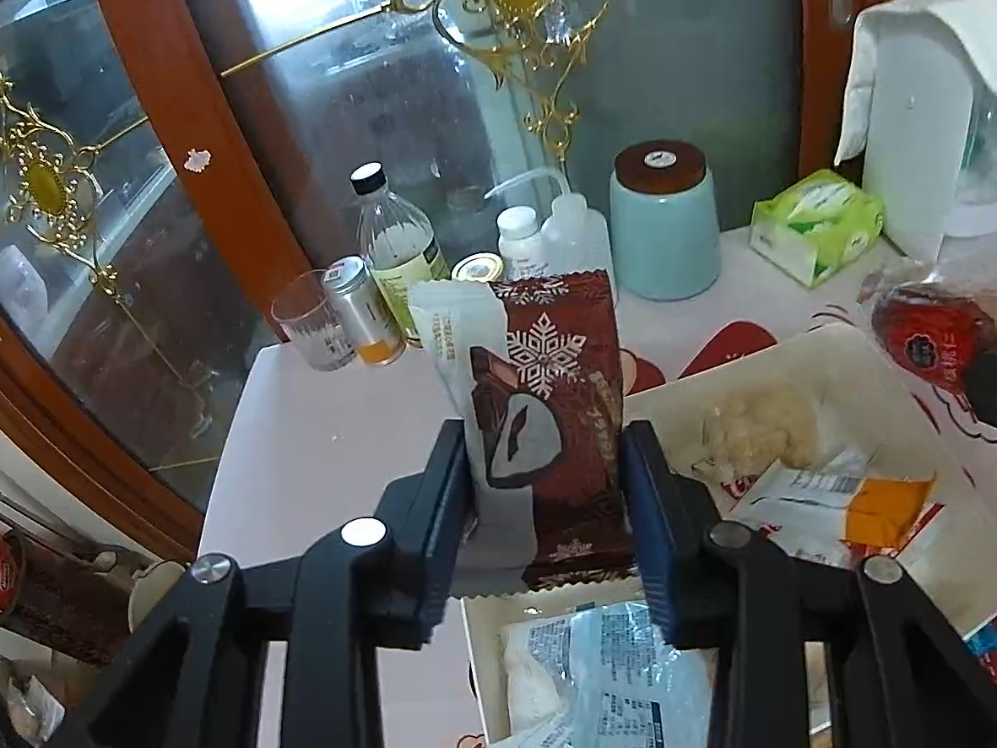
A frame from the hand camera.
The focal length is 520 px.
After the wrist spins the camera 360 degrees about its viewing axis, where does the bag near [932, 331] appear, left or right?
right
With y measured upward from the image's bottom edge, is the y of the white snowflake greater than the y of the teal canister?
no
